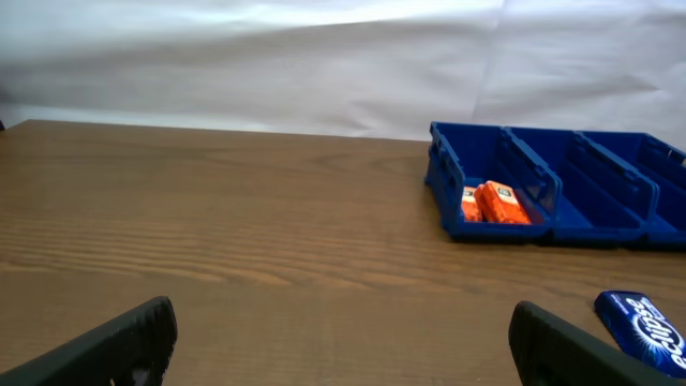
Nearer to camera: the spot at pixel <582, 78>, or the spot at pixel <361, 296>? The spot at pixel <361, 296>
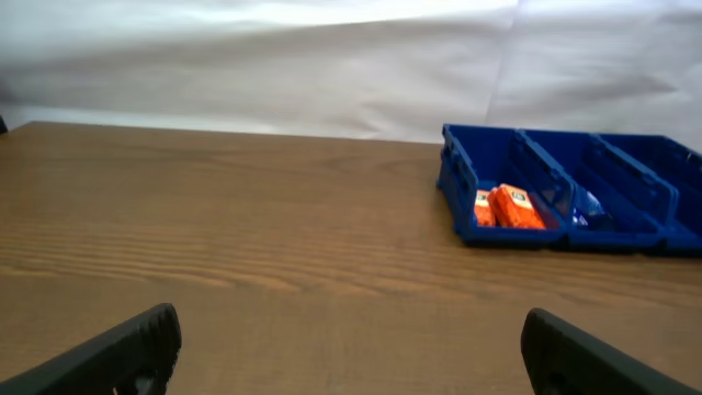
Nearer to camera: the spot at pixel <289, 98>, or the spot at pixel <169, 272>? The spot at pixel <169, 272>
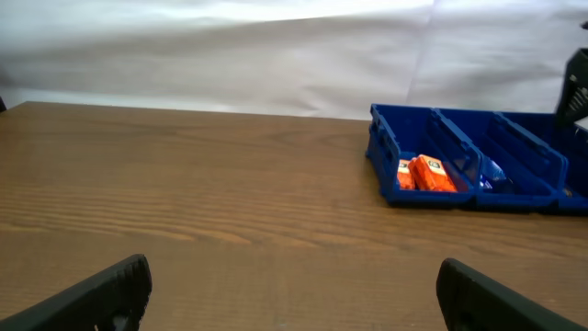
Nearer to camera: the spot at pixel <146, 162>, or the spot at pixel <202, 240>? The spot at pixel <202, 240>
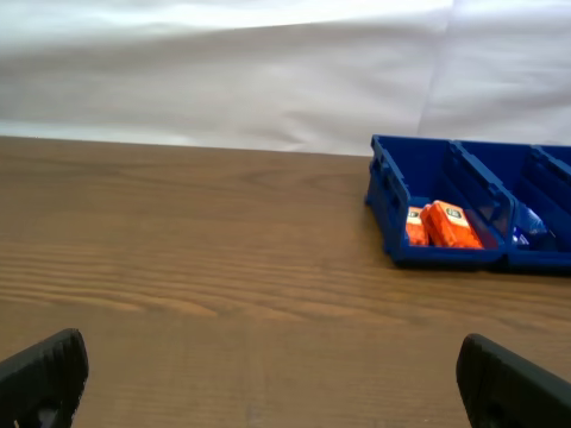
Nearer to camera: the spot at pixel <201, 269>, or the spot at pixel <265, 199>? The spot at pixel <201, 269>
